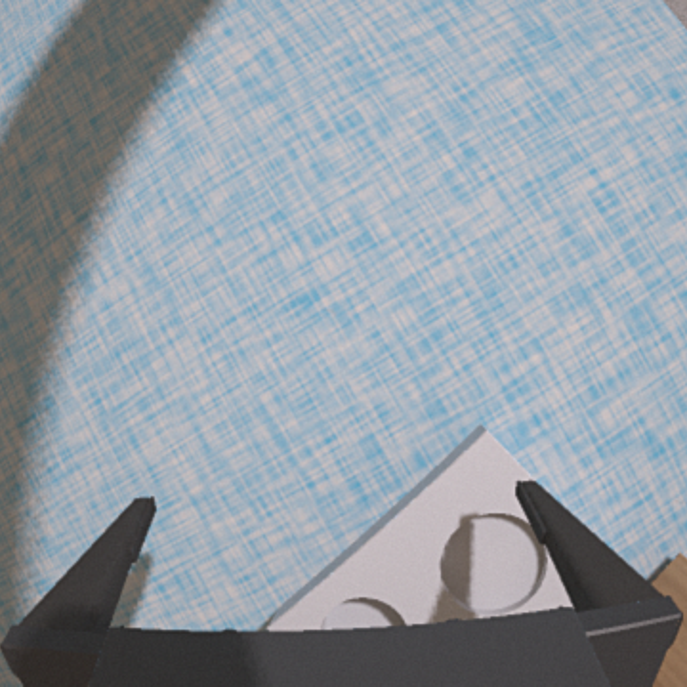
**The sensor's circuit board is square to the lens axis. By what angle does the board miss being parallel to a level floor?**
8°

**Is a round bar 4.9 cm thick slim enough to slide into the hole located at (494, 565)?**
no

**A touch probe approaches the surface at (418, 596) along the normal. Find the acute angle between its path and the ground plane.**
90°

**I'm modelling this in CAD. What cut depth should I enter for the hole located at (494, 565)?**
0.5 cm

